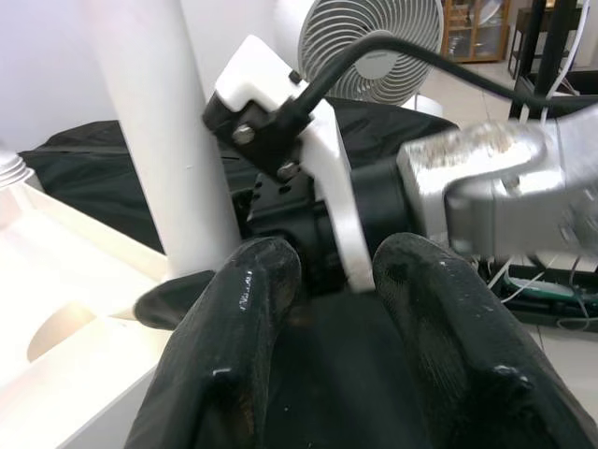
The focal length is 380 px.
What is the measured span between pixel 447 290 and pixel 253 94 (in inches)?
3.96

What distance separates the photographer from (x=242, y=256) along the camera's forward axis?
8.3 centimetres

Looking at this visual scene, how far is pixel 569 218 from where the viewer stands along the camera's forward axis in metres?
0.146

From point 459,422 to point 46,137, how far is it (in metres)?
0.668

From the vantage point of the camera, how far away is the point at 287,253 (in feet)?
0.317

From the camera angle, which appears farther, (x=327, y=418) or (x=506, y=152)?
(x=327, y=418)

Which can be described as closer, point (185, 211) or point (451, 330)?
point (451, 330)

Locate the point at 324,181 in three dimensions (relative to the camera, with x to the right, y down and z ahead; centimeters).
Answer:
(0.8, -1.8, 15.2)

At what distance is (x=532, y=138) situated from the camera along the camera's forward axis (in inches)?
5.76

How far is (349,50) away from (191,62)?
0.214ft

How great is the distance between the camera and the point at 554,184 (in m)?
0.141

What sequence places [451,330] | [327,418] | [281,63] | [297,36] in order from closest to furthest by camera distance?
[451,330] < [281,63] < [327,418] < [297,36]

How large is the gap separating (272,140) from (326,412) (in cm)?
15.2

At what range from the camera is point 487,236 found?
15.5cm

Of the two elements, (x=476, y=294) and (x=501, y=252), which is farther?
(x=501, y=252)

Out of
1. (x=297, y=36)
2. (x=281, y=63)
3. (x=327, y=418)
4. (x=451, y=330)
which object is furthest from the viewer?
(x=297, y=36)

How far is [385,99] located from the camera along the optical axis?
66.8 centimetres

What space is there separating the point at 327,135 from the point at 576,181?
0.093 metres

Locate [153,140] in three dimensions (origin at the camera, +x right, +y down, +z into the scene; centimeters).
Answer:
(-6.3, -3.6, 15.9)

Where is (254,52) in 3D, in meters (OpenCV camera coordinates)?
(-0.018, -0.064, 0.139)

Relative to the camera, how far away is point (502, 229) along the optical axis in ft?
0.499

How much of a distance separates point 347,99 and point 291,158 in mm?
545

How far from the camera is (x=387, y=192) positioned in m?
0.161
